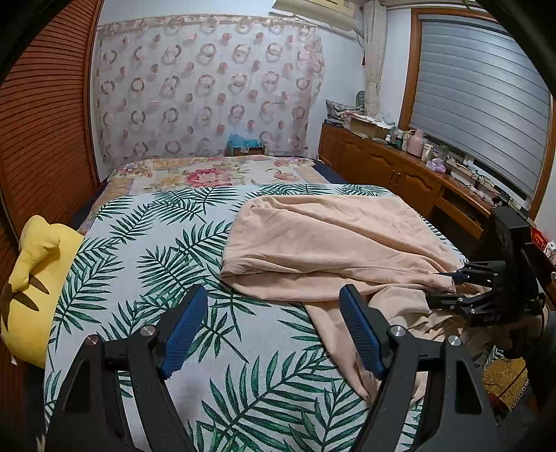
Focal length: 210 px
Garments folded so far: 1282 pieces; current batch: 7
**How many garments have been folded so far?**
1282 pieces

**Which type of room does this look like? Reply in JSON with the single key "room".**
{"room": "bedroom"}

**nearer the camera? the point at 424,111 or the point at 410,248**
The closer one is the point at 410,248.

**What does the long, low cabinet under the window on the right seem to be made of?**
Brown wood

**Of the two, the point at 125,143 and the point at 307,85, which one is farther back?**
Farther: the point at 307,85

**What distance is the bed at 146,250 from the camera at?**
The depth is 0.23m.

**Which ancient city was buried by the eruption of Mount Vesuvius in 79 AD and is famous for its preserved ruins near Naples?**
Pompeii

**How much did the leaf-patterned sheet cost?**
The photo doesn't show what the sheet cost, so I can't tell.

